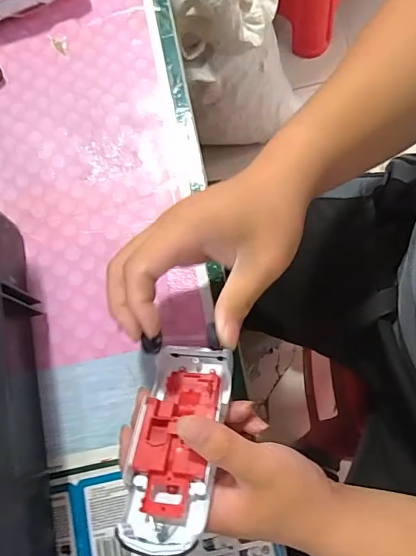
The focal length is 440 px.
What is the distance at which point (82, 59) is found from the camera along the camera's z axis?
0.44 metres

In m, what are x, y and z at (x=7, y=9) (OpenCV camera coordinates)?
(-0.176, -0.239, 0.437)

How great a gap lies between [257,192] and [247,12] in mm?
707

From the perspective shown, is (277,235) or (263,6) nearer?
(277,235)

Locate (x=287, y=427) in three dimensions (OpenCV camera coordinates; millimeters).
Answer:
(199, 361, 1004)

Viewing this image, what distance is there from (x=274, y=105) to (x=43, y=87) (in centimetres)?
72.3

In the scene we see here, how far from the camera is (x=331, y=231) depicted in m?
0.45

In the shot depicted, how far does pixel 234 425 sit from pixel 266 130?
92.9 centimetres

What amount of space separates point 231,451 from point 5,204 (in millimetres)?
295

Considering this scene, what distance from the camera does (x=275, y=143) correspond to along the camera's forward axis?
0.30 metres

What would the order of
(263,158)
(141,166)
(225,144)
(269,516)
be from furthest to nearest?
(225,144)
(141,166)
(263,158)
(269,516)

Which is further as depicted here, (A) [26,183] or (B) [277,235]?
(A) [26,183]

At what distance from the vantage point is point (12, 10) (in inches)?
17.32

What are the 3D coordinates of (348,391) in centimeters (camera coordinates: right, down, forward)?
(19.3, 15.4, 55.8)

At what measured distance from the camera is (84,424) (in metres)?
0.35

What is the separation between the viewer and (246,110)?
1.00 m

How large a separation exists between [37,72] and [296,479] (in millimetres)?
419

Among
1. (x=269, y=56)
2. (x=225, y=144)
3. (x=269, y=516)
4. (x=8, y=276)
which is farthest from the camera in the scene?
(x=225, y=144)

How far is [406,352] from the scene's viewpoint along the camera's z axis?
0.41 meters

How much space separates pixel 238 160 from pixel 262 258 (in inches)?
36.80

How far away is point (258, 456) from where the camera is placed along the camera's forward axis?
25.1 cm

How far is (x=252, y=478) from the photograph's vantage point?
0.816 feet

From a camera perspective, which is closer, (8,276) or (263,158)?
(263,158)
